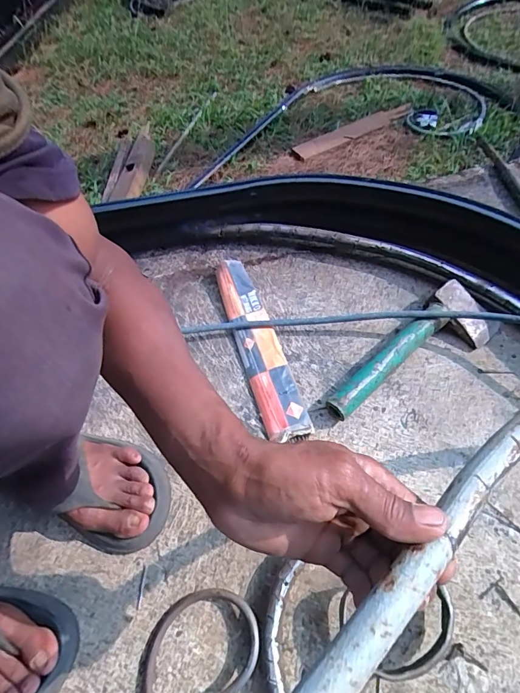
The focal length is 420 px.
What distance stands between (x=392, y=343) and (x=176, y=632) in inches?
16.31

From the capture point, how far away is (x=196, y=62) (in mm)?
2280

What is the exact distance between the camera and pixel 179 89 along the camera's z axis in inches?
85.64

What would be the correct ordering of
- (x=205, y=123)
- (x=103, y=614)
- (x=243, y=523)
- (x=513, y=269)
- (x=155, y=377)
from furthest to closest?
1. (x=205, y=123)
2. (x=513, y=269)
3. (x=103, y=614)
4. (x=155, y=377)
5. (x=243, y=523)

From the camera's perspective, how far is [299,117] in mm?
1854

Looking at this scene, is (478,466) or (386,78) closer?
(478,466)

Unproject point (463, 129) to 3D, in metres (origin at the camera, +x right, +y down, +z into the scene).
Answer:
(0.795, -0.847, 1.626)

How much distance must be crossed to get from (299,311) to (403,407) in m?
0.205

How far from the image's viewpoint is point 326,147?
5.512 feet

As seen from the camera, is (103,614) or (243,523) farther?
(103,614)

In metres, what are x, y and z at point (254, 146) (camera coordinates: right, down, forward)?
(-0.021, -0.816, 1.698)

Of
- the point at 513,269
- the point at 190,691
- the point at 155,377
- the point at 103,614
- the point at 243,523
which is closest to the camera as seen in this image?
the point at 243,523

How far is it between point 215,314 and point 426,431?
33.9 cm

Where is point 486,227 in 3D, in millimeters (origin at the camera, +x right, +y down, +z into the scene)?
(315, -166, 578)

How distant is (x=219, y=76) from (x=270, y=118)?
601 mm

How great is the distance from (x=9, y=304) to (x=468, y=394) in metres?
0.536

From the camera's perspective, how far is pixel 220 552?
1.510 ft

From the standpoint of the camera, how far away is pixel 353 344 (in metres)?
0.590

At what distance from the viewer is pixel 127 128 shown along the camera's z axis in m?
1.928

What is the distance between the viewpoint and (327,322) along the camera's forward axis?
590mm

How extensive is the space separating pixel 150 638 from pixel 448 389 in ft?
1.465

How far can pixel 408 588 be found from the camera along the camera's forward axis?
199mm

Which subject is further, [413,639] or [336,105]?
[336,105]
